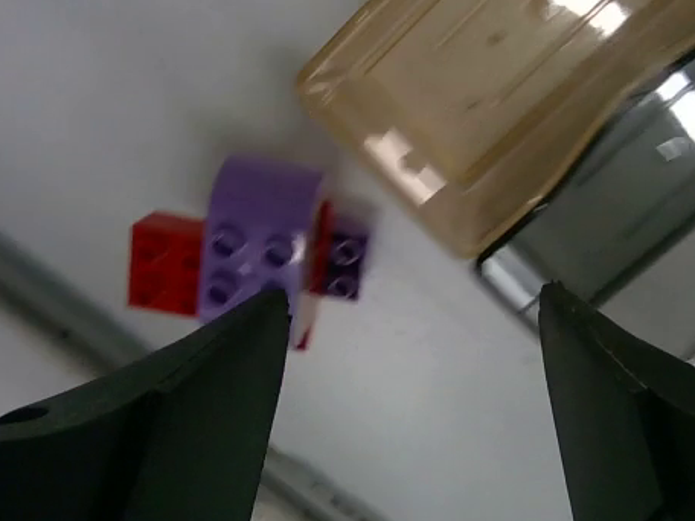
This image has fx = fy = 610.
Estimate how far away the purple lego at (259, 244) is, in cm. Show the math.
Actual span: about 3.2 cm
Opposite edges: (205, 234), (310, 254)
Span in pixels = sqrt((310 - 205)^2 + (254 - 234)^2) = 107 px
Depth = focal length * actual span / span in pixels = 610 * 3.2 / 107 = 18.2 cm
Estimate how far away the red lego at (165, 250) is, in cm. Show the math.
Actual span: about 3.5 cm
Opposite edges: (160, 310), (169, 213)
Span in pixels = sqrt((169 - 160)^2 + (310 - 213)^2) = 97 px
Depth = focal length * actual span / span in pixels = 610 * 3.5 / 97 = 22.0 cm
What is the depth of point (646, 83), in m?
0.202
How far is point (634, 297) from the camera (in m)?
0.271
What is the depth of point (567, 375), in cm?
11.6
